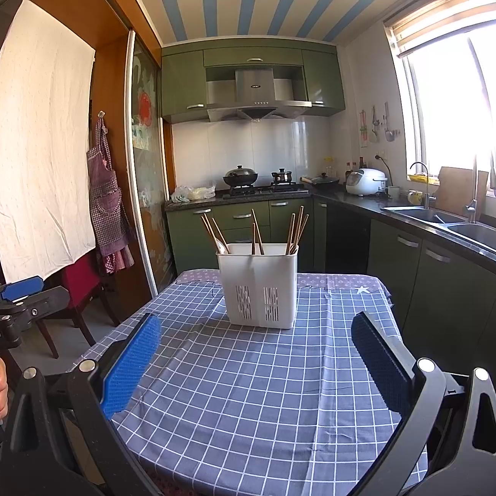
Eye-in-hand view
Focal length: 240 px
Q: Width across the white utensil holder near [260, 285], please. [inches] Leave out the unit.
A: 5.4
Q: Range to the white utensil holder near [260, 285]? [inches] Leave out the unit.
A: 16.4
